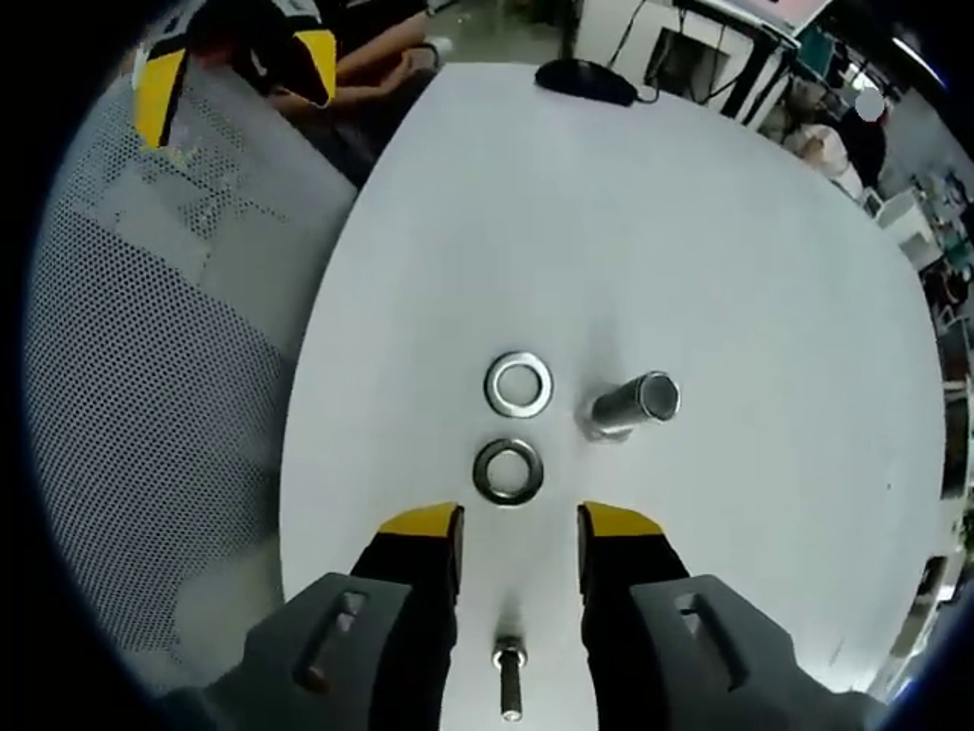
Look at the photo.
1. How much jaw opening does the metal washer near (x=522, y=358) require, in centimetres?
approx. 3.6 cm
2. The metal washer near (x=522, y=358) or the short metal cylinder near (x=644, y=399): which one is nearer the camera?
the short metal cylinder
